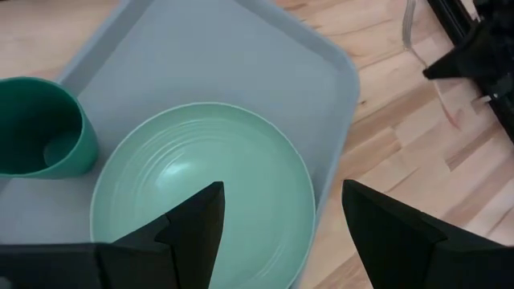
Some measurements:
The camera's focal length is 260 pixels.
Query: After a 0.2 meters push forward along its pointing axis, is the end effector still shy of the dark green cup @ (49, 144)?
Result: no
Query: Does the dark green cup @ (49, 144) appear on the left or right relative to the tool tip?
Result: Left, no doubt.
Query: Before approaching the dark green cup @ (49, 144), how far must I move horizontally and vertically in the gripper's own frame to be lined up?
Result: Move the gripper 0.241 meters to the left and 0.039 meters down.
